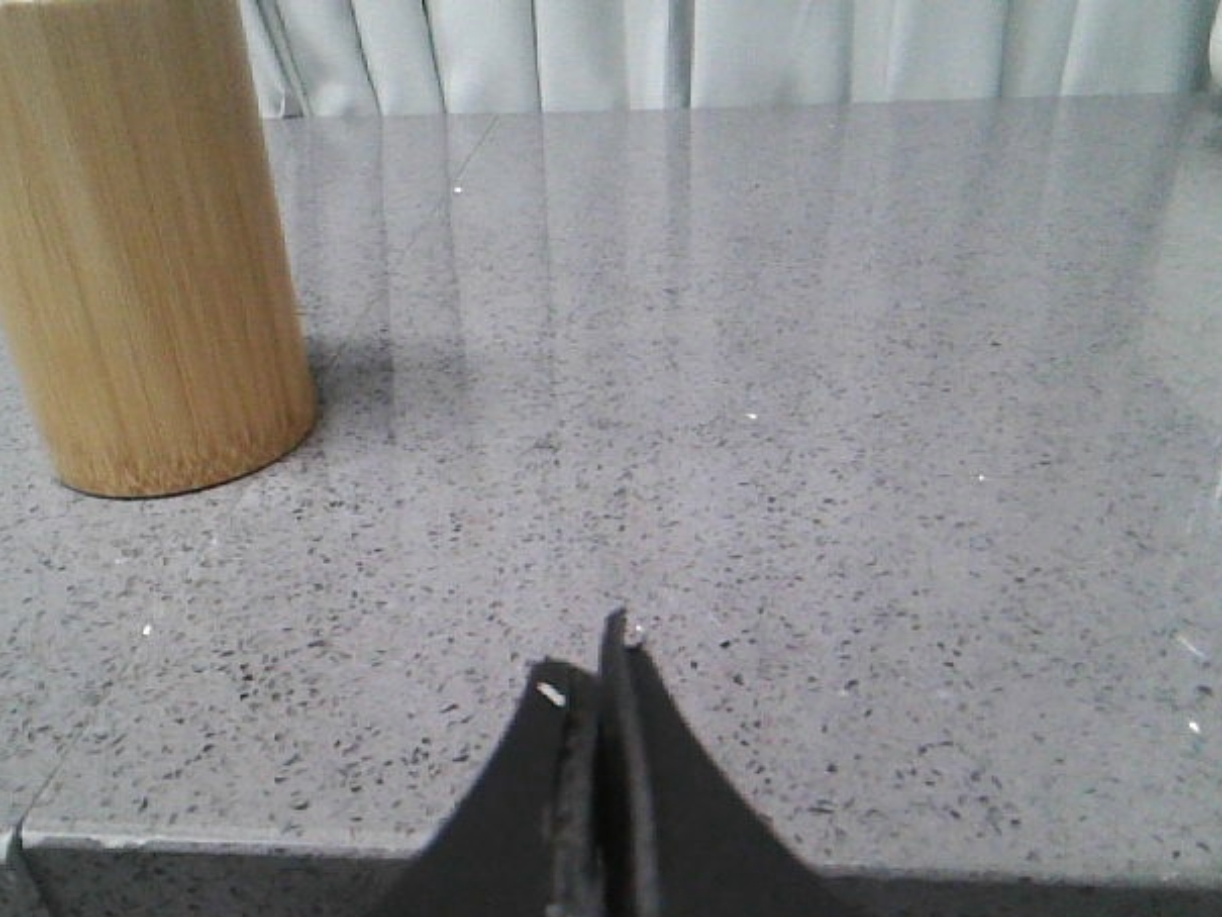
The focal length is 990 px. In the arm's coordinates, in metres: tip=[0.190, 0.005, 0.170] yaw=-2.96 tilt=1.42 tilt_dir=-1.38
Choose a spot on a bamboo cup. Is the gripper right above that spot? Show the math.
Bamboo cup: at (128, 243)
Going straight down, the gripper lands: below the image
Gap right in the image ≈ -0.114 m
Gap up in the image ≈ 0.158 m
Image right, in the arm's axes = (cos(yaw), sin(yaw)) = (cos(-2.96), sin(-2.96)) = (-0.984, -0.181)
Image up, in the arm's axes = (-sin(yaw), cos(yaw)) = (0.181, -0.984)
Move = gap right × image right + gap up × image up = -0.114 × (-0.984, -0.181) + 0.158 × (0.181, -0.984) = (0.141, -0.135) m
New position = tip + move = (0.190, 0.005) + (0.141, -0.135) = (0.331, -0.130) m
Length of the move = √(0.141² + (-0.135)²) = 0.195 m
Lined up (within 0.02 m)? 0.195 ≥ 0.02, so no
